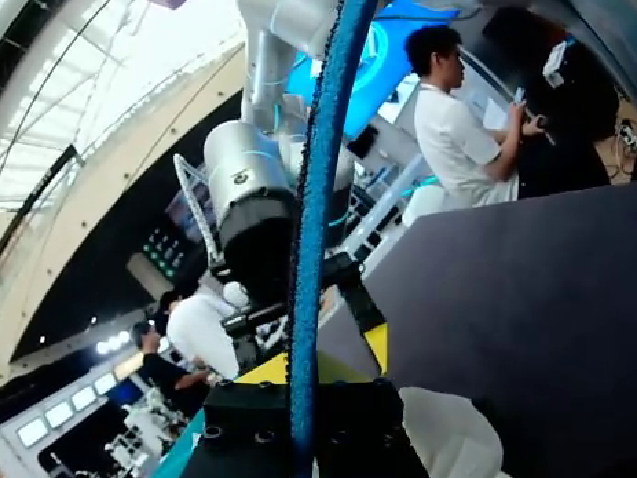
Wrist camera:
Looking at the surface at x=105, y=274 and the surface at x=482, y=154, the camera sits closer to the surface at x=482, y=154.
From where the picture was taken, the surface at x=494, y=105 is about 70.0 in away.
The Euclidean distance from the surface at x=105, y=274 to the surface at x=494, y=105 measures 275.4 in.
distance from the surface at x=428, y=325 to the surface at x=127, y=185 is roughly 226.7 in
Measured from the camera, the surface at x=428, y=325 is 16.8 in away.
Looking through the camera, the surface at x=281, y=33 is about 13.2 in away.
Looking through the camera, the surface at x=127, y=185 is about 181.3 in away.
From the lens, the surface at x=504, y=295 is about 12.1 in away.
